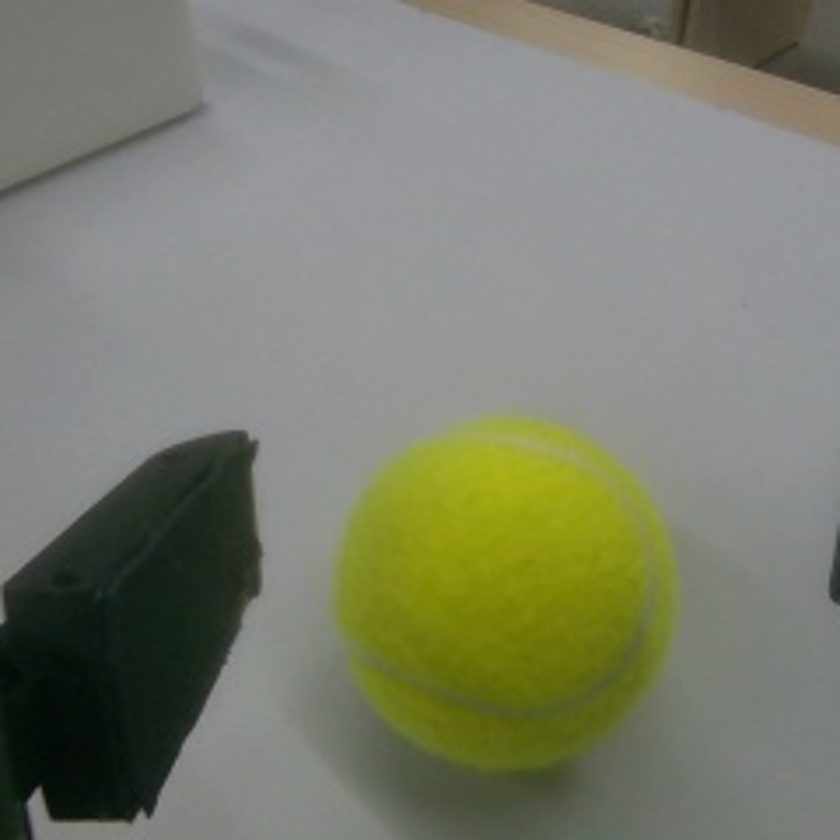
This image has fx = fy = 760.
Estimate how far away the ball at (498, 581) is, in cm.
13.8
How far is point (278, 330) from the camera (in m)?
0.27
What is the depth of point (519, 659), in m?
0.12
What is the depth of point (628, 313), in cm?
26.9
